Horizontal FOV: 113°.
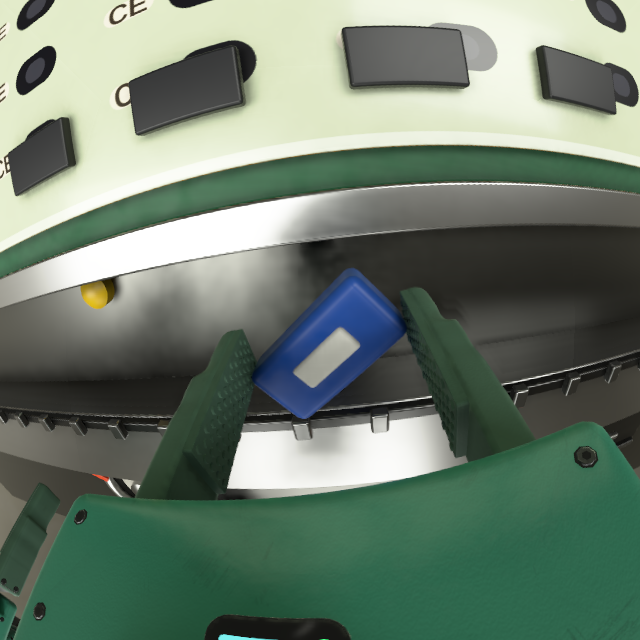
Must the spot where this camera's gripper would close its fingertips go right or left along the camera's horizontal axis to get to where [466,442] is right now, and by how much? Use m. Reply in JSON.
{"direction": "right", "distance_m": 0.036}

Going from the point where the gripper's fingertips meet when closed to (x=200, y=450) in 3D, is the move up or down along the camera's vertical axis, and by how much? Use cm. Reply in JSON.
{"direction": "down", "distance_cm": 3.5}

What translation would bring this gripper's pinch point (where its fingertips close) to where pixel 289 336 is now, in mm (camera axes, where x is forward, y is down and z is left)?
(-22, 4, 14)

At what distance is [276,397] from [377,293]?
0.194 ft

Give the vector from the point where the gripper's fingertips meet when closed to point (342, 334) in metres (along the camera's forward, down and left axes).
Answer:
(-0.028, 0.003, -0.006)

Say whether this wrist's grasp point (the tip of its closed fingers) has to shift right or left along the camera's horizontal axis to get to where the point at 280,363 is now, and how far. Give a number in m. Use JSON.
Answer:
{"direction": "left", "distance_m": 0.018}

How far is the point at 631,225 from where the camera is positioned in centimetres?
14.6

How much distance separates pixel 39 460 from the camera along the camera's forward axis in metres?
0.260

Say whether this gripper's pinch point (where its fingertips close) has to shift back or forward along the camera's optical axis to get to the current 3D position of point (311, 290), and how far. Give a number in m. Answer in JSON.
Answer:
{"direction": "forward", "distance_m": 0.068}

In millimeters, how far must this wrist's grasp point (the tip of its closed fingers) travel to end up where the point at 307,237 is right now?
48

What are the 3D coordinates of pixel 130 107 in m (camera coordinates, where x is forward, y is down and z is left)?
(0.128, -0.115, 0.102)

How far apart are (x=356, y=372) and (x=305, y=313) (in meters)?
0.031

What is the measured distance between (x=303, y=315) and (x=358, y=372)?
0.031 meters

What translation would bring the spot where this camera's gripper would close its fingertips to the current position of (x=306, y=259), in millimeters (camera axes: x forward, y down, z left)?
(58, -41, 11)

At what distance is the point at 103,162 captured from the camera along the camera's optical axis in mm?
141

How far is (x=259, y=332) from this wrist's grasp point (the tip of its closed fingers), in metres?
0.095

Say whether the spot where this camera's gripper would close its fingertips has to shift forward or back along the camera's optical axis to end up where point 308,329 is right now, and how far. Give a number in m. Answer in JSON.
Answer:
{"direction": "back", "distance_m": 0.027}

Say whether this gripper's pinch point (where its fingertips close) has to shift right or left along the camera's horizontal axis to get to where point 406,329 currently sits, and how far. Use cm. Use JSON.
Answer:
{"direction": "right", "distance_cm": 3.0}

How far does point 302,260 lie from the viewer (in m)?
0.205

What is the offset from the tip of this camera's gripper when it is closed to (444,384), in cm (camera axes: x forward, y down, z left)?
(-6.7, 1.5, -3.0)
